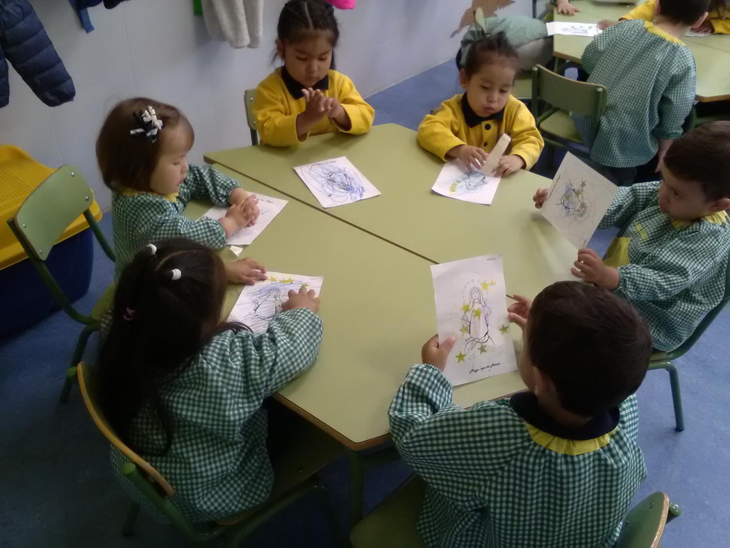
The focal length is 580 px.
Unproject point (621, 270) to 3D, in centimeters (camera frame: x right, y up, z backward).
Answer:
(70, 1, -158)

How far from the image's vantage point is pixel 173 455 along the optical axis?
1.26 meters

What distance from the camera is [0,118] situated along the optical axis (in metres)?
2.40

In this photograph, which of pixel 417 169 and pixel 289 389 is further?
pixel 417 169

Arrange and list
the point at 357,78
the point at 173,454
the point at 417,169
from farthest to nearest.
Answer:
the point at 357,78
the point at 417,169
the point at 173,454

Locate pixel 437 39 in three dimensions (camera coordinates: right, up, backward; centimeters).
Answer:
(59, 190, -473)

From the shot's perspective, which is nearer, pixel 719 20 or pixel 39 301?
pixel 39 301

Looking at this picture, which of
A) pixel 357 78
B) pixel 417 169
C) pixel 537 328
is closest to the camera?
pixel 537 328

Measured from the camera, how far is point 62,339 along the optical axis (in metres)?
2.37

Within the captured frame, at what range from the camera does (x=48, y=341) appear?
236 centimetres

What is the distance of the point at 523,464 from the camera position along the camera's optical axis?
1.04 meters

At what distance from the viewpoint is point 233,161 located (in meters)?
2.05

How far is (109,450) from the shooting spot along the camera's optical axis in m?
2.00

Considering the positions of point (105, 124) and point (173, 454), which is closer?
point (173, 454)

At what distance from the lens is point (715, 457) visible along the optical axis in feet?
6.80

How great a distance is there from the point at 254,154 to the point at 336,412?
1.19 m

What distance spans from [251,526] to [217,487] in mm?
151

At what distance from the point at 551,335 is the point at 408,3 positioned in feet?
12.4

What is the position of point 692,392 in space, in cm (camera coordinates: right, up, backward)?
(129, -46, -228)

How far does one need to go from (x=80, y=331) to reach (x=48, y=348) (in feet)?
0.44

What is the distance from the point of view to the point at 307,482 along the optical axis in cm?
145

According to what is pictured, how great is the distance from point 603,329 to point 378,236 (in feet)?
2.80

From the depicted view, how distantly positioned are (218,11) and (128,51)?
1.50 ft
